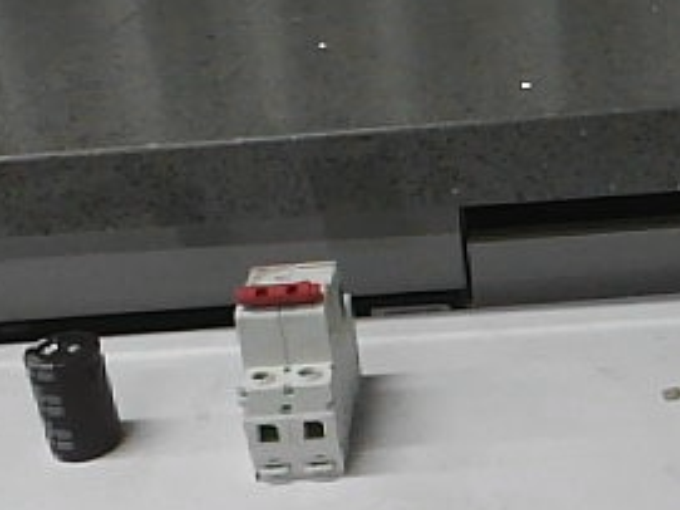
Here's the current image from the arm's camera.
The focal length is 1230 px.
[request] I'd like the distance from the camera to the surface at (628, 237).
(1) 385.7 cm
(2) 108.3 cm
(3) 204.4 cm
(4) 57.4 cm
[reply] 4
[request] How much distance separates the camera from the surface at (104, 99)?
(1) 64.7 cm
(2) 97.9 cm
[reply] 1
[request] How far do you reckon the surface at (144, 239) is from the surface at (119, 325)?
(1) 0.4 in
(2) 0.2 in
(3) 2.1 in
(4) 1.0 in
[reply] 3
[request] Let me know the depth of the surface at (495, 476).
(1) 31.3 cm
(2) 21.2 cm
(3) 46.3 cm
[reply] 3
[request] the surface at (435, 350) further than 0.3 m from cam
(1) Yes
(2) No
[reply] 1
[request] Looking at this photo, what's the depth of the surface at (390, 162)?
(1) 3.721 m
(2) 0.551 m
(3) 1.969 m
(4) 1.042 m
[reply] 2
